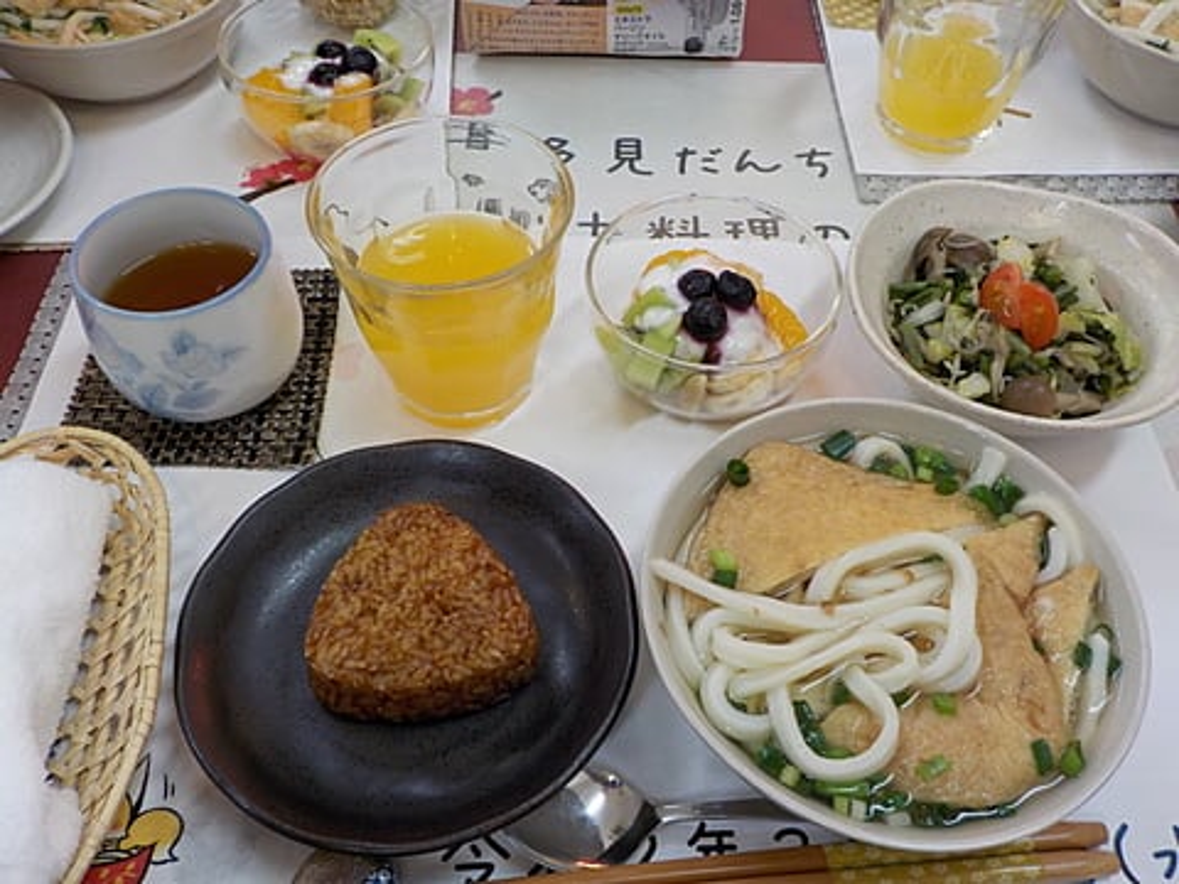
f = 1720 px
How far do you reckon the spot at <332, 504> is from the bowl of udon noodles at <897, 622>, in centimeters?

19.1 cm

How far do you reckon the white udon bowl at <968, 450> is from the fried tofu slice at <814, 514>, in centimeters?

6.3 cm

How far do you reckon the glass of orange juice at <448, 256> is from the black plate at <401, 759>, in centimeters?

19.3 cm

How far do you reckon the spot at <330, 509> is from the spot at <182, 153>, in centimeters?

23.1 cm

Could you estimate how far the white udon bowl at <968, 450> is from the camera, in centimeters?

57.4 cm

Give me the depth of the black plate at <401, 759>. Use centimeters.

52.6 cm

